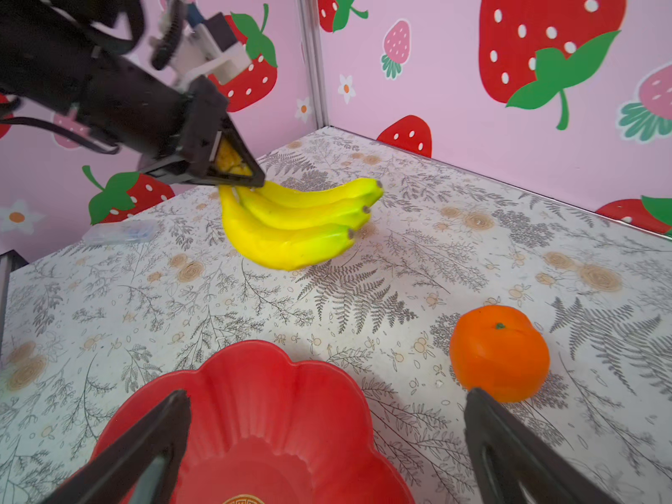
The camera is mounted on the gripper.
In this picture, how far from the camera is the bumpy yellow fruit near column 280, row 249? Measure in centimetres. Answer in a sentence.
The bumpy yellow fruit near column 280, row 249 sits about 25.8 cm away.
Aligning with the red fruit bowl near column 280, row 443. Lateral correction? Vertical correction? Measure in centimetres. Answer in a sentence.
3.8 cm left and 16.4 cm down should do it.
What about the orange, within 8 cm of the jaw tips? Yes or no?
no
how far forward must the claw go to be level with the red fruit bowl
Measure in centimetres. Tell me briefly.
8.2 cm along the approach axis.
